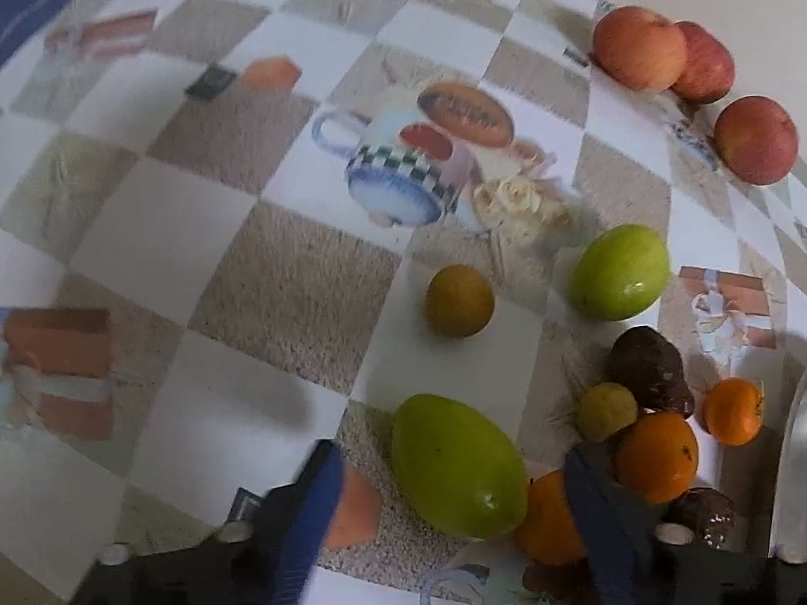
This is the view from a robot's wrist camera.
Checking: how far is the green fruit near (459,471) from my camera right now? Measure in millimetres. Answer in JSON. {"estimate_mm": 123}
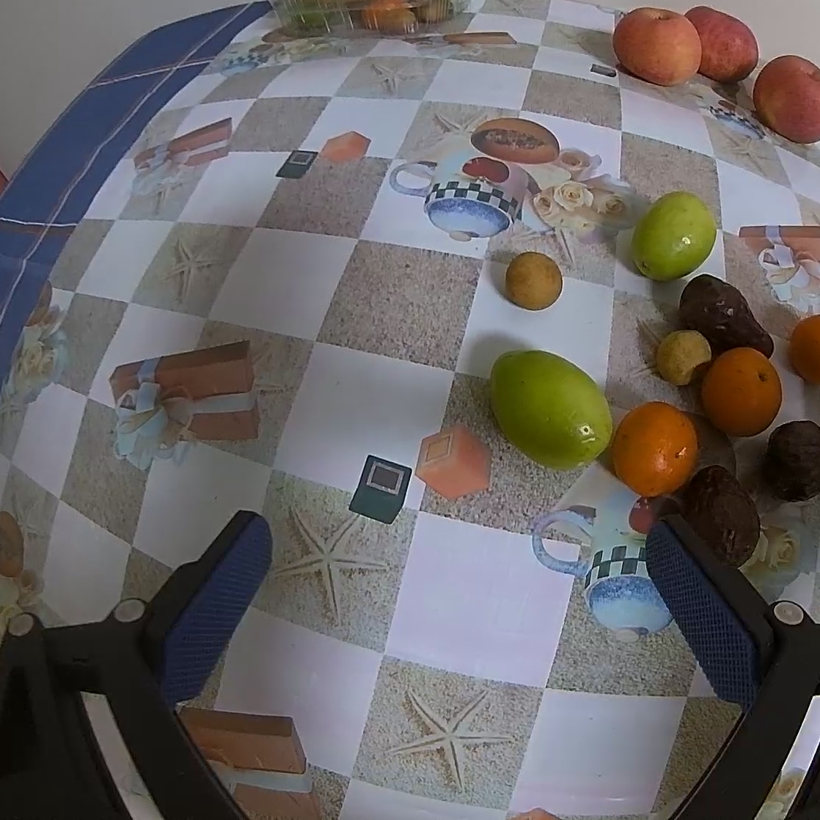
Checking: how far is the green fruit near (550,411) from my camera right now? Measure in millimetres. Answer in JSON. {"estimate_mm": 156}
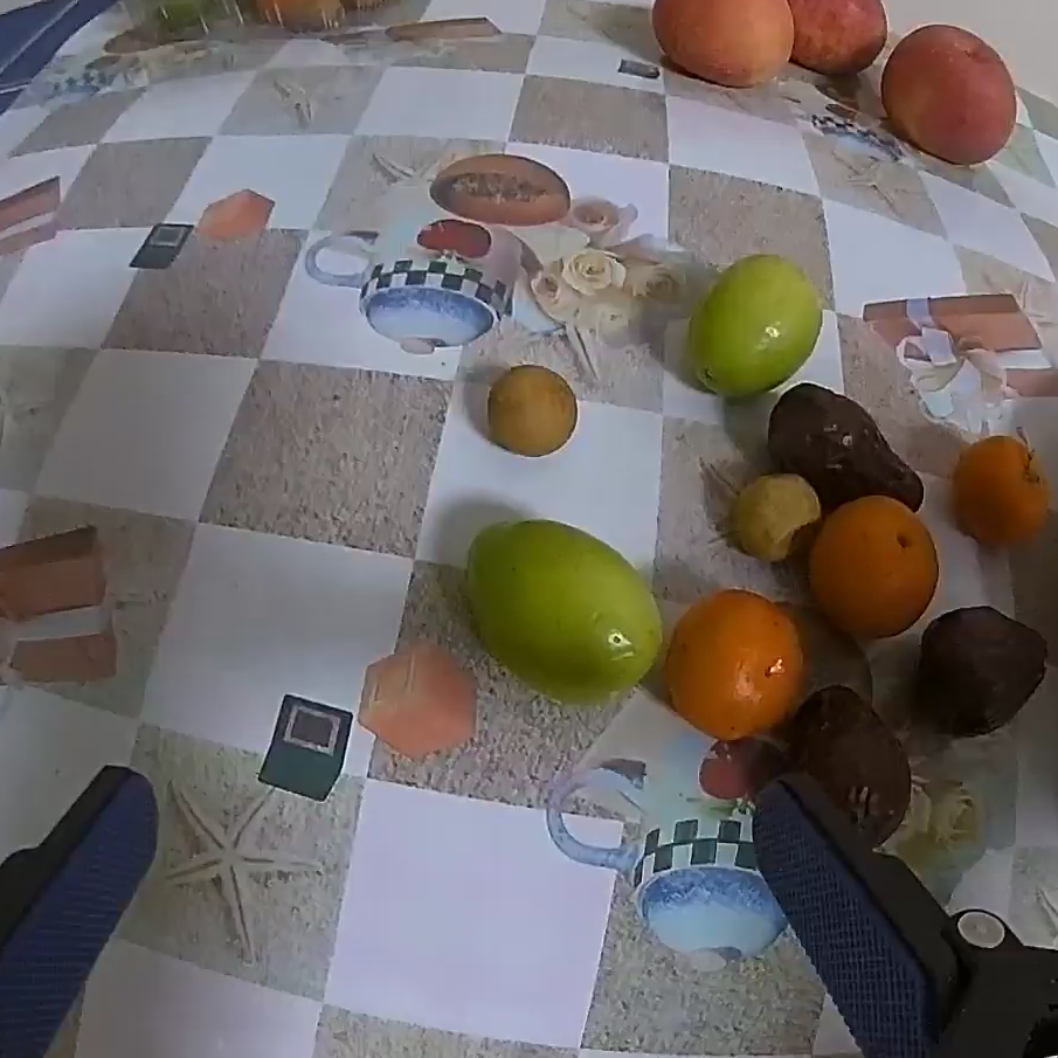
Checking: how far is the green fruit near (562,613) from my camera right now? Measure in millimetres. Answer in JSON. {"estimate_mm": 159}
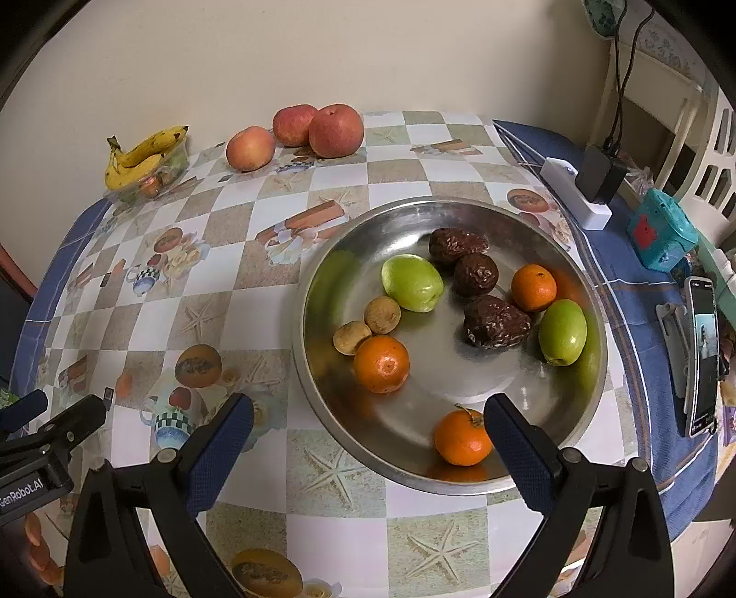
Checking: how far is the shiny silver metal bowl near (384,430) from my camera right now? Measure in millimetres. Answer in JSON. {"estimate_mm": 171}
